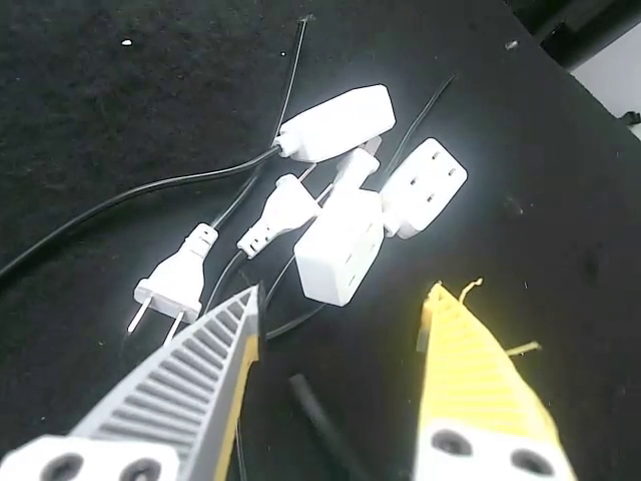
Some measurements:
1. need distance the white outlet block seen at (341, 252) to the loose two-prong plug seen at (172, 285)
Around 0.065m, point to point.
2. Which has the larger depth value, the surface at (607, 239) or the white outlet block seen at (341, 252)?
the surface at (607, 239)
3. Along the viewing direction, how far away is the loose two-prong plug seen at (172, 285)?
Estimated at 0.171m.
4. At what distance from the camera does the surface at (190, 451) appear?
Estimated at 0.076m.
